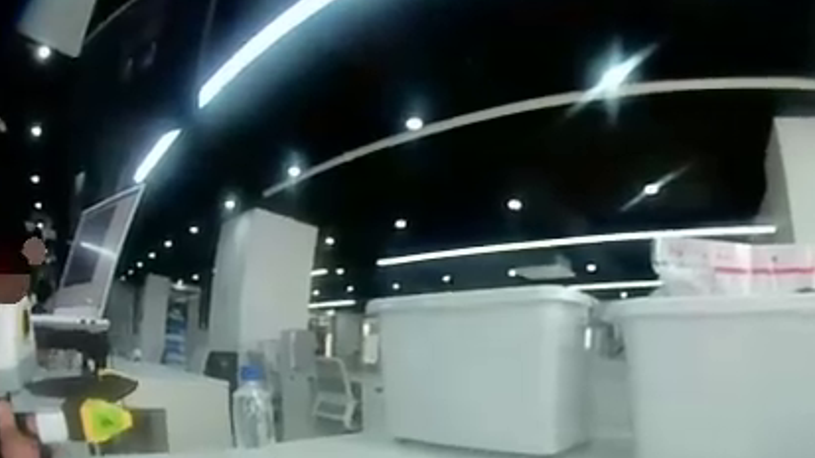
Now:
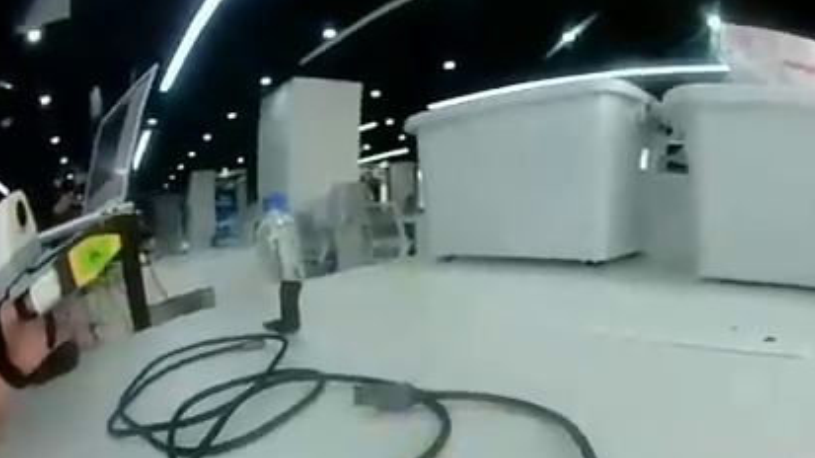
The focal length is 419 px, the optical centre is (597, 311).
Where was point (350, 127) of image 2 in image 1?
[303, 270]
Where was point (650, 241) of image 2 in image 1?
[595, 426]
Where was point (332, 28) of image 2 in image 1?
[296, 166]
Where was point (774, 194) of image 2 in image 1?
[706, 393]
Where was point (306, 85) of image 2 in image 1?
[267, 219]
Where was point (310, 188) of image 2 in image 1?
[261, 326]
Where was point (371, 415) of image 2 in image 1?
out of view
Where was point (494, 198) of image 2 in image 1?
[450, 391]
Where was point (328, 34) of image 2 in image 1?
[292, 171]
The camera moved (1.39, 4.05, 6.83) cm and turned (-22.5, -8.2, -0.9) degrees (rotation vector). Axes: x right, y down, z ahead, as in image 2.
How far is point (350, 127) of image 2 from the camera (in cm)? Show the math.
In image 1: (303, 270)
Lens distortion: too large to triangulate
Estimated depth ≈ 409.2 cm
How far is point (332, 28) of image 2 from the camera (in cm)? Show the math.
In image 1: (296, 166)
Lens distortion: too large to triangulate
Estimated depth ≈ 271.3 cm
